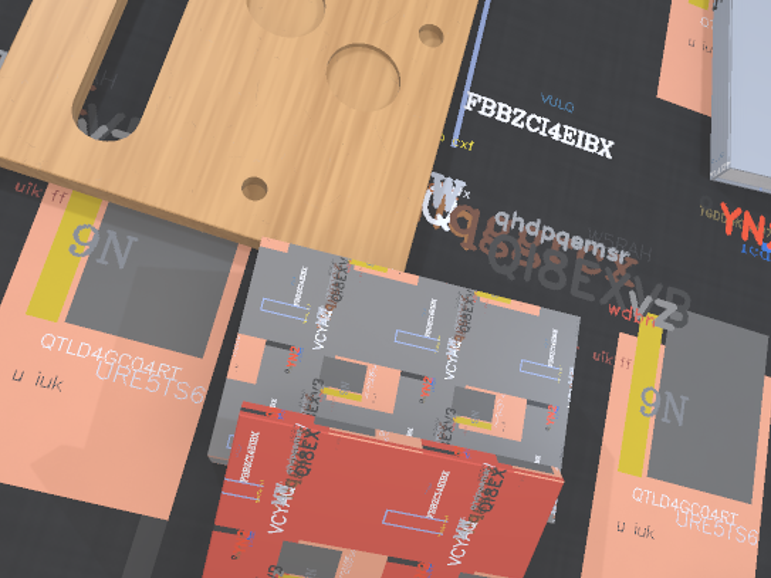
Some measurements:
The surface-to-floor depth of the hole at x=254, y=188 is 9mm.
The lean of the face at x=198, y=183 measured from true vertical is 90 degrees.
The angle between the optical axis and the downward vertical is 20 degrees.
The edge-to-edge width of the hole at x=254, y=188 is 12mm.
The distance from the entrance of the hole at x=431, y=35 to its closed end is 5mm.
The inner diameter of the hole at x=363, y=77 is 37mm.
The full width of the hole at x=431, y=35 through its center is 13mm.
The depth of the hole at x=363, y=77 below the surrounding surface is 3mm.
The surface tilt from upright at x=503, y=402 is 90 degrees.
